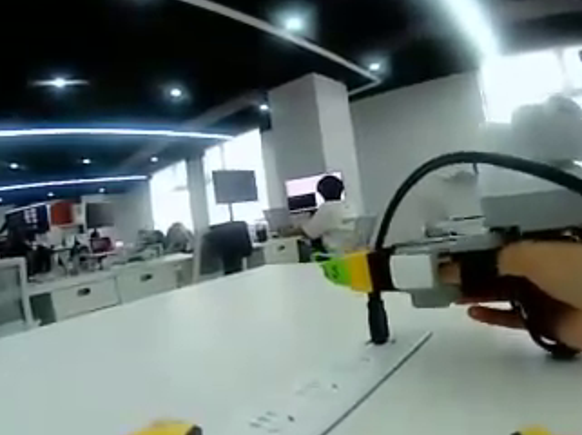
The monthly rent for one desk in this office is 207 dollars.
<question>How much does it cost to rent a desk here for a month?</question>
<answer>207 dollars</answer>
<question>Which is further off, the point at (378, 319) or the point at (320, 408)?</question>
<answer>the point at (378, 319)</answer>
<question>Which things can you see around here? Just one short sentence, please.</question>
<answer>I can see a white table, a hand, a black cable, monitors, drawers, ceiling lights and a seated person.</answer>
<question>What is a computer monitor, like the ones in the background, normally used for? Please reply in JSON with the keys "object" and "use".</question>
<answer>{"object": "computer monitor", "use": "displaying text and images from a computer"}</answer>
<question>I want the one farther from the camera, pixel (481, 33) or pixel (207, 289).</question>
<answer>pixel (481, 33)</answer>
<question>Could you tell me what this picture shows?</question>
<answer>It shows an office with a white table in front, a hand with a device and a black cable on the right, and a person sitting near screens in the background.</answer>
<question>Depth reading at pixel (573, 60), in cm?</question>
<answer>323 cm</answer>
